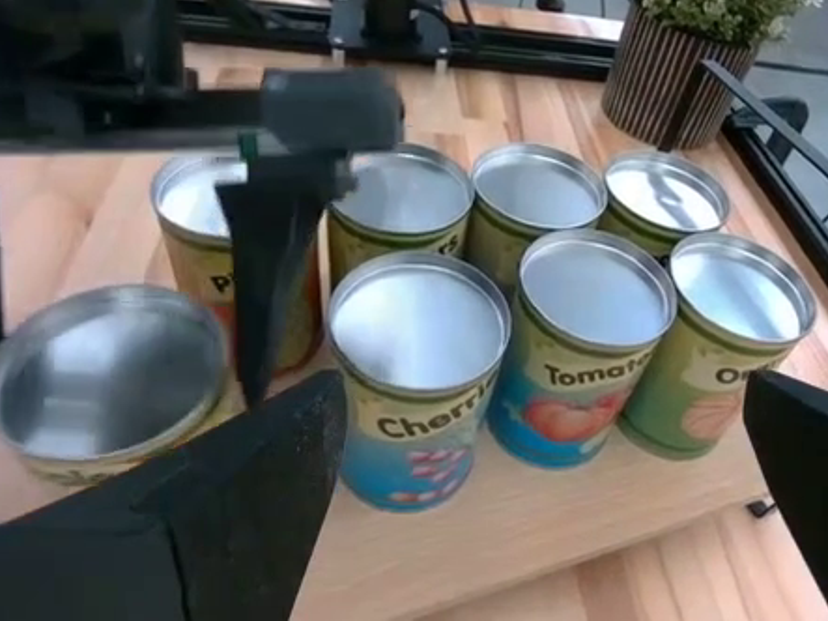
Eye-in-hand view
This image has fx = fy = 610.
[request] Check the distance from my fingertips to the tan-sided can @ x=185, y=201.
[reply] Approx. 207 mm.
